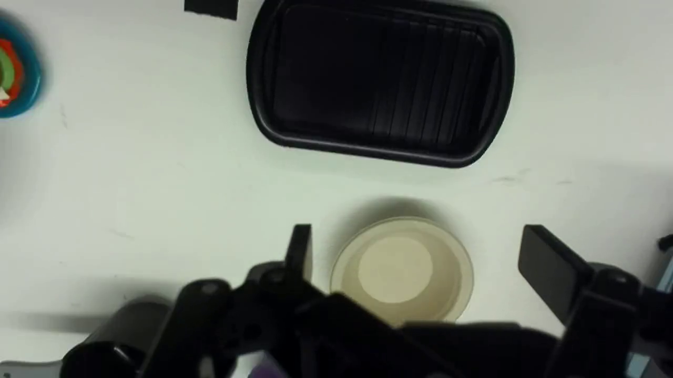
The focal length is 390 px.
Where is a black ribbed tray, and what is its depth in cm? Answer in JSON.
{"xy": [381, 75], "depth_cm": 39.0}
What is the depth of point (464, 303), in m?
0.434
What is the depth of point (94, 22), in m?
0.366
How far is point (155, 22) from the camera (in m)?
0.369
